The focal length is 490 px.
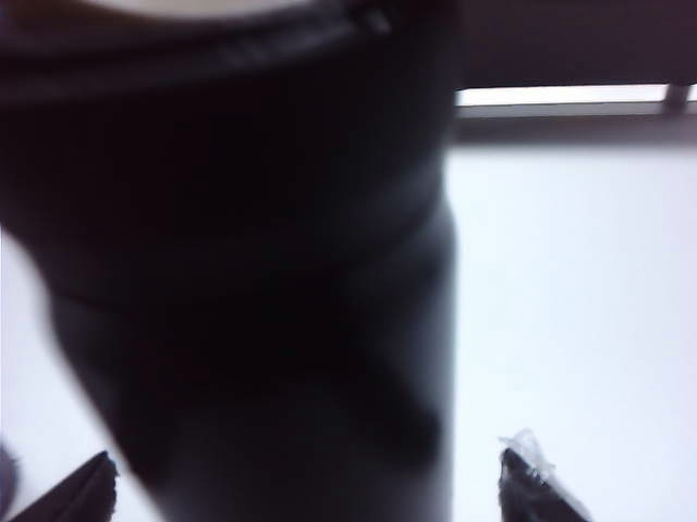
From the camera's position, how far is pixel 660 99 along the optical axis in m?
0.516

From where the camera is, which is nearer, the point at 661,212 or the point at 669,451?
the point at 669,451

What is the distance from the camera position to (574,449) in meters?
0.223

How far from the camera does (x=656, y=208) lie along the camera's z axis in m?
0.366

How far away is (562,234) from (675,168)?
0.460 ft

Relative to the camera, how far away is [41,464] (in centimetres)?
25.1

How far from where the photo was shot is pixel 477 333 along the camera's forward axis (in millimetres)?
287

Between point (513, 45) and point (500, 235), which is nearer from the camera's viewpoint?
point (500, 235)

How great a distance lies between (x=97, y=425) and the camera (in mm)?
267

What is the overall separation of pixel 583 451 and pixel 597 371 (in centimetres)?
5.0

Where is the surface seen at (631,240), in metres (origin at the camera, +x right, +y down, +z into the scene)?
(0.188, -0.013, 0.338)

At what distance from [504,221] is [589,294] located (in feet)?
0.310

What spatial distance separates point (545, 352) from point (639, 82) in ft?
1.207

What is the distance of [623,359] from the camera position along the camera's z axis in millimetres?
260

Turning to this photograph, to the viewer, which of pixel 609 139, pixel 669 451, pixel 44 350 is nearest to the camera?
pixel 669 451

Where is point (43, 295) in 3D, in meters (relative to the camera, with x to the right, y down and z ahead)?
(-0.234, 0.027, 0.373)

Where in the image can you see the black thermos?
[252, 250]

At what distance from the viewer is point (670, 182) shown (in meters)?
0.392
